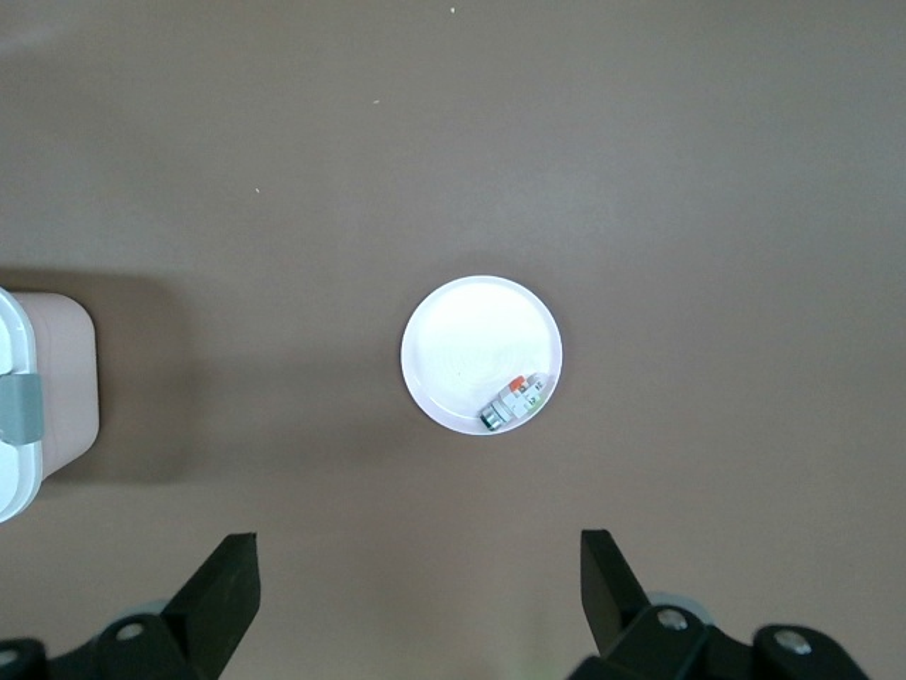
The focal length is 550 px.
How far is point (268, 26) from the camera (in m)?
0.598
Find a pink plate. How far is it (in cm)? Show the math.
Location: (482, 356)
Edges: (425, 298), (538, 411)
Size in the image = √((538 - 425)² + (411 - 298)²) = 160 px
Real size ≈ 18.3 cm
Depth = focal length × real size / size in the image = 550 × 18.3 / 160 = 62.9 cm
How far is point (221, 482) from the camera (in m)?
0.663
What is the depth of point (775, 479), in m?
0.662
